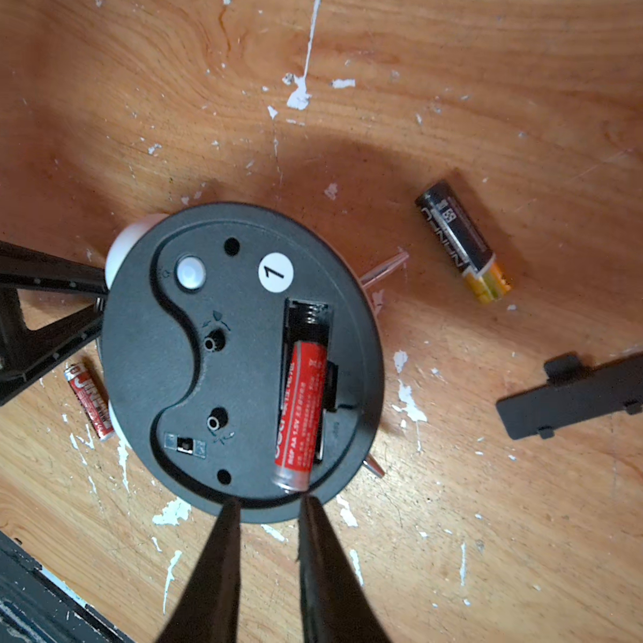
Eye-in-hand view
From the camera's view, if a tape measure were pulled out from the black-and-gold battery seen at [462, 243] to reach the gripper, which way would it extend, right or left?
left
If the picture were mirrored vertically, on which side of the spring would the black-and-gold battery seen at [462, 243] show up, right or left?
right
